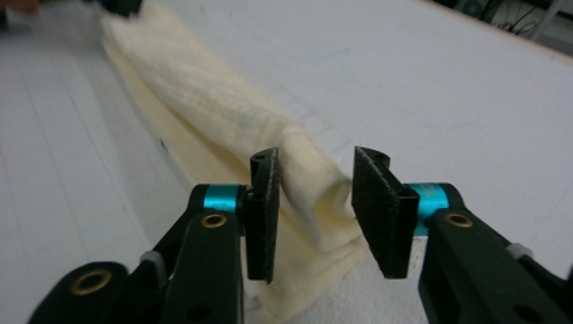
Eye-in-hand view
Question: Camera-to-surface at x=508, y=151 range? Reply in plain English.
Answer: It's 0.196 metres away.

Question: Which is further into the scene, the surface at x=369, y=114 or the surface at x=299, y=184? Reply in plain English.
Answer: The surface at x=369, y=114, I'd say.

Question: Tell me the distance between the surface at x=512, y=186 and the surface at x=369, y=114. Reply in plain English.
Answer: 0.098 metres or so.

